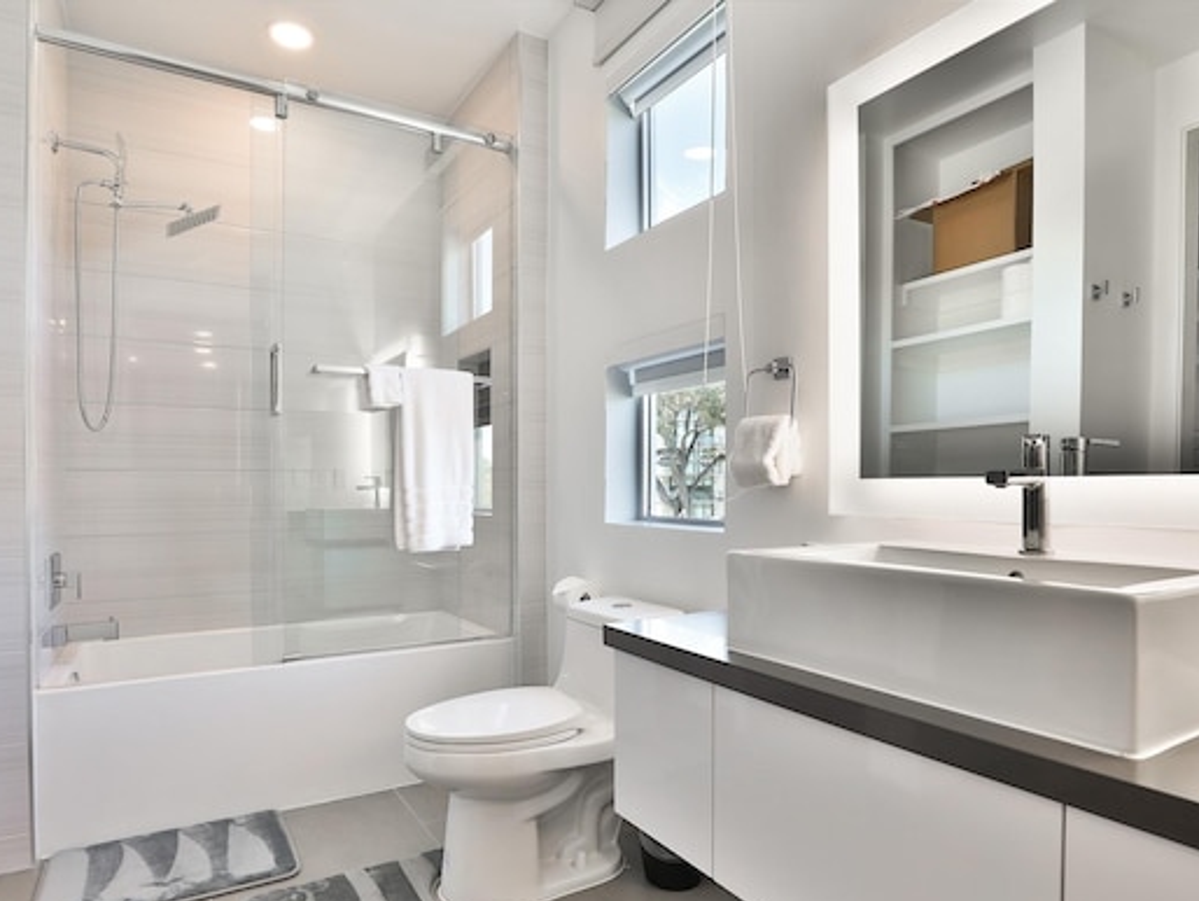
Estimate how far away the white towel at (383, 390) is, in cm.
266.4
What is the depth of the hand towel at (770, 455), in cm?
165.9
